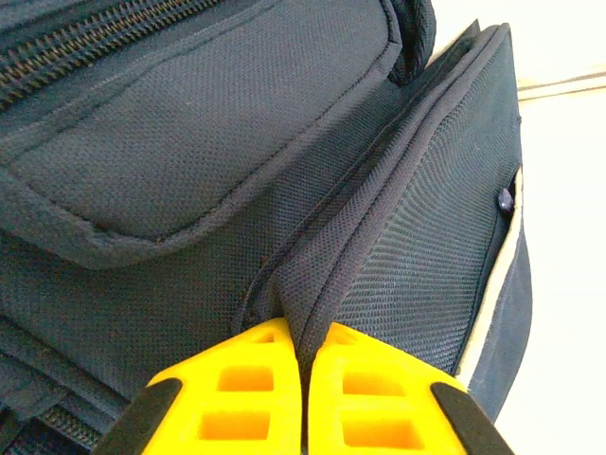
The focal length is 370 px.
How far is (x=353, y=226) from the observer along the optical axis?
91mm

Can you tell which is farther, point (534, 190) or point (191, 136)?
point (534, 190)

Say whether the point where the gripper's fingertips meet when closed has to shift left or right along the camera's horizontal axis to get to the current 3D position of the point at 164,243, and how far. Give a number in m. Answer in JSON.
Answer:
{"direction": "left", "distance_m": 0.035}

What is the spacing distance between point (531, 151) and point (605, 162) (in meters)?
0.104

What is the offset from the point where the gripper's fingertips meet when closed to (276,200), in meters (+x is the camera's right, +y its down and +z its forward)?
(-0.009, -0.038, 0.022)

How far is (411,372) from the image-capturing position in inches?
2.60

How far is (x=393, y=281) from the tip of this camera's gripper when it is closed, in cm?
3.5

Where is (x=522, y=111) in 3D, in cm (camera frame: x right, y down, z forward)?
(39.5, -20.5, 65.8)

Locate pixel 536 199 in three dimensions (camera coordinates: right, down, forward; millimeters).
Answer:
(394, -44, 616)

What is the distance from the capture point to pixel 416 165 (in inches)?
4.50

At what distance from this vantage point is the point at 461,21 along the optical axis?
1.643ft

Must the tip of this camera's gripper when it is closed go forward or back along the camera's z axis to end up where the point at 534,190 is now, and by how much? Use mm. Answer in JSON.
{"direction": "forward", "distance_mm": 524}

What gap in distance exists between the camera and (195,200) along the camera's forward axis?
0.099 metres

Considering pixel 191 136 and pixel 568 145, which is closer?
pixel 191 136

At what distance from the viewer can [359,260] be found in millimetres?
88

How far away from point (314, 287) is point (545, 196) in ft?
2.180

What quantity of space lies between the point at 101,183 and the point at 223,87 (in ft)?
0.142

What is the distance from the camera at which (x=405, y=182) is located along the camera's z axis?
10.8 centimetres

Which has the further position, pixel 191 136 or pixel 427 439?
pixel 191 136

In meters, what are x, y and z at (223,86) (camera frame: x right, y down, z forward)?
(-0.022, -0.040, 0.106)

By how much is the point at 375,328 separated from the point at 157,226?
0.067m

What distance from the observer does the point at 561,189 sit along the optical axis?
0.596 meters

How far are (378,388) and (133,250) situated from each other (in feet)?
0.206

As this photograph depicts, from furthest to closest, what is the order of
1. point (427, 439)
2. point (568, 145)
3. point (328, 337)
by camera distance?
point (568, 145)
point (328, 337)
point (427, 439)

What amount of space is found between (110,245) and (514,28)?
621 millimetres

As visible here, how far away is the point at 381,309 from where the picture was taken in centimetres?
11.0

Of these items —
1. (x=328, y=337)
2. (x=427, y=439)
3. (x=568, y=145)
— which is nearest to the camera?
(x=427, y=439)
